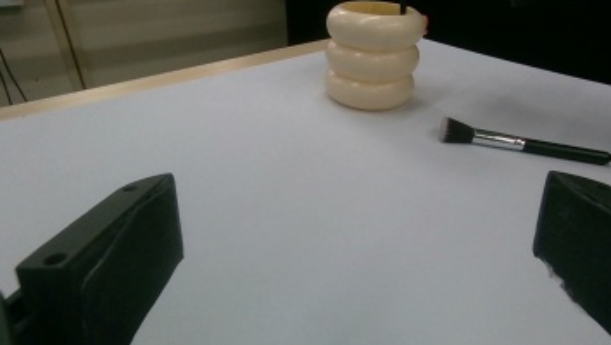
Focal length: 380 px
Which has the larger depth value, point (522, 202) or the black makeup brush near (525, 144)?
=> The black makeup brush near (525, 144)
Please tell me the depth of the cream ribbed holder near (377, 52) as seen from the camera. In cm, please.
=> ~36.7 cm
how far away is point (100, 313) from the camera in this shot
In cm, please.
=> ~6.3 cm
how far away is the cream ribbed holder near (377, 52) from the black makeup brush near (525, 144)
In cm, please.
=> ~16.4 cm
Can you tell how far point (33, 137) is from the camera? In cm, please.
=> ~34.0 cm
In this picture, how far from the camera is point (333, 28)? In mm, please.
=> ~375 mm
